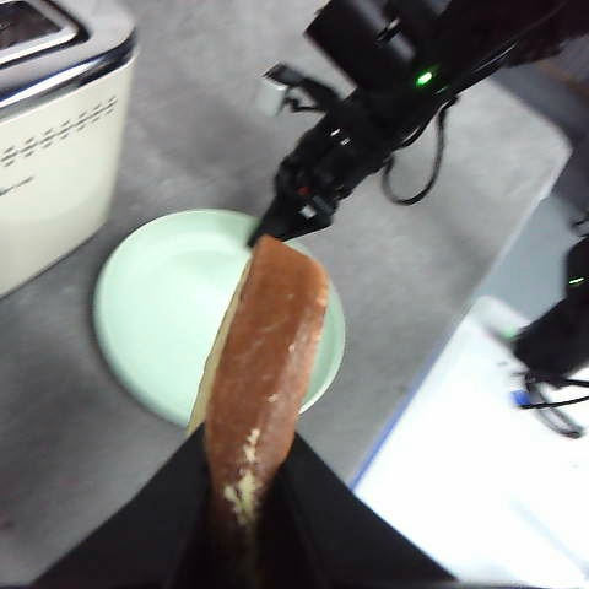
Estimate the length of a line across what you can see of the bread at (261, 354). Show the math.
Actual size ≈ 5.2 cm
Edges: (213, 539), (289, 248)
Apparent size = √((289 − 213)² + (539 − 248)²) = 301 px
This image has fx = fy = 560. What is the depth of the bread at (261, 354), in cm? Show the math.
Depth = focal length × actual size / apparent size = 560 × 5.2 / 301 = 9.7 cm
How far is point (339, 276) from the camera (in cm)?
55.2
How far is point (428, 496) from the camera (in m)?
0.43
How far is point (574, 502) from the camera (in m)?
0.47
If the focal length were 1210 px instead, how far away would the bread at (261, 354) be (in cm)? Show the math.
Depth = focal length × actual size / apparent size = 1210 × 5.2 / 301 = 20.9 cm
